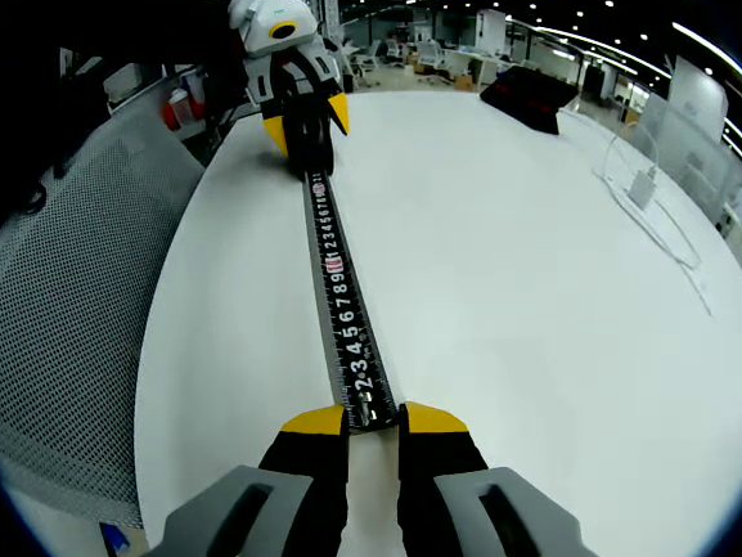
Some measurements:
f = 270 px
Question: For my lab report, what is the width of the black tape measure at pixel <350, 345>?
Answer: 0.028 m.

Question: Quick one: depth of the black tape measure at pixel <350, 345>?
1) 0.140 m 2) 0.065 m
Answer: 1)

